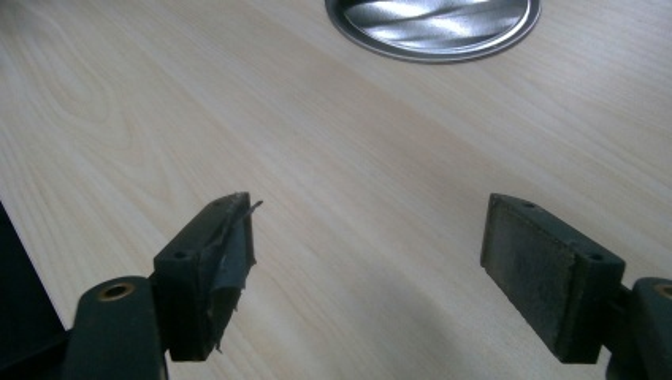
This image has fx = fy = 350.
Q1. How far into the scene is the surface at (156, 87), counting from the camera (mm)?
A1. 214mm.

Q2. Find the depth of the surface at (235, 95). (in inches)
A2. 8.2in.

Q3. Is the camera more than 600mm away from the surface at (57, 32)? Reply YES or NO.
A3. NO.

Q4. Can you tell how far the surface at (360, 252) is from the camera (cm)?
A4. 15.3cm.

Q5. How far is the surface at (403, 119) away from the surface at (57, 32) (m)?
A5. 0.259m.

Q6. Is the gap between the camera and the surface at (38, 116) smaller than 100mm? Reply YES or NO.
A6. NO.

